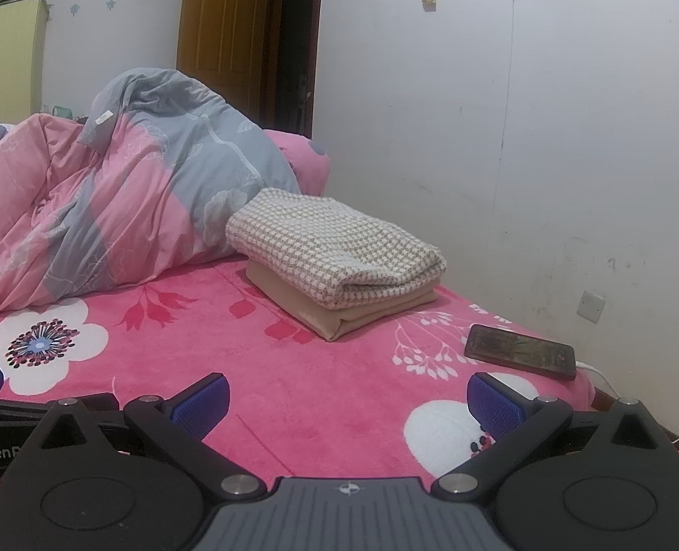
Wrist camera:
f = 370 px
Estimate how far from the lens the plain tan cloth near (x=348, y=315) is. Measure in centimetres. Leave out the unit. 48.6
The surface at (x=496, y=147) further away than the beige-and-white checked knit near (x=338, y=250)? Yep.
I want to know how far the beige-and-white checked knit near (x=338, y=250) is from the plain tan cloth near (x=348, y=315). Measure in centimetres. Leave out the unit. 9.6
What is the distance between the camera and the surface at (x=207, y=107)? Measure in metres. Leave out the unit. 0.781
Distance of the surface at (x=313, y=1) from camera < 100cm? Nope.
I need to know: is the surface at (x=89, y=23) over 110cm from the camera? Yep.
